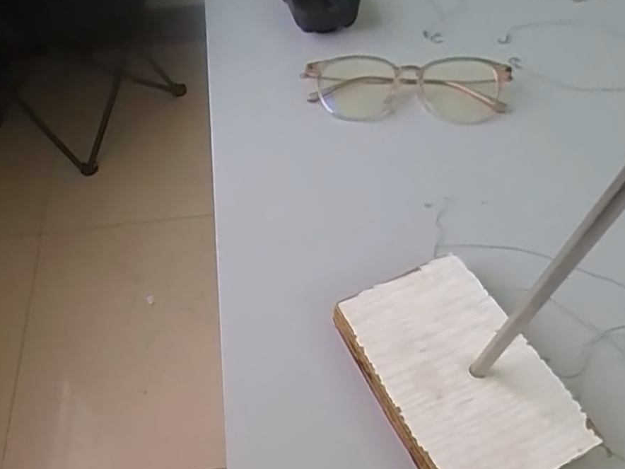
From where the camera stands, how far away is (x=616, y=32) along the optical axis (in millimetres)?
419

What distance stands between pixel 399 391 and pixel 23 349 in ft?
3.571

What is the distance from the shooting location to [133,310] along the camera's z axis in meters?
1.082

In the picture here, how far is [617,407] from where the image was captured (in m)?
0.247

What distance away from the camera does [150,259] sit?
42.51 inches

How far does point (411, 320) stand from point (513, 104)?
0.188m

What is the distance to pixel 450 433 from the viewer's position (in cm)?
21.8

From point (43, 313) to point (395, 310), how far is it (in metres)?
1.052

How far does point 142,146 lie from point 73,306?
0.516 metres

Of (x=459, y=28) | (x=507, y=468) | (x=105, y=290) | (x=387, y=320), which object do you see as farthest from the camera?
(x=105, y=290)

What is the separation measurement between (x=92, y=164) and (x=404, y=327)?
1.152m

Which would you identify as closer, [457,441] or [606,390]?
[457,441]

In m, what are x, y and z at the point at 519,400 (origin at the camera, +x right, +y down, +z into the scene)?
(0.085, 0.069, 0.227)

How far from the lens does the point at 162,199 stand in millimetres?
1175

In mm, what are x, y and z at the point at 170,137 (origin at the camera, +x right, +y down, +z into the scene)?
(-393, -267, 1425)

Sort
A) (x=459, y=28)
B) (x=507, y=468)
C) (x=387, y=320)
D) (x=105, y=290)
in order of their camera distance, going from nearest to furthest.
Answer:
1. (x=507, y=468)
2. (x=387, y=320)
3. (x=459, y=28)
4. (x=105, y=290)

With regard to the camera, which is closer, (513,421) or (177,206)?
(513,421)

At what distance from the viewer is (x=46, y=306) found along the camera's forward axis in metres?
1.090

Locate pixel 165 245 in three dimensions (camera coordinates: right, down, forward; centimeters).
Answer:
(-31.0, 2.4, 108.8)

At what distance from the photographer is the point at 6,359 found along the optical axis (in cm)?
104.8

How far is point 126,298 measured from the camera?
108.4 cm

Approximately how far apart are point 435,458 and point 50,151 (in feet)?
4.121

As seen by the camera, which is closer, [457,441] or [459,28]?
[457,441]
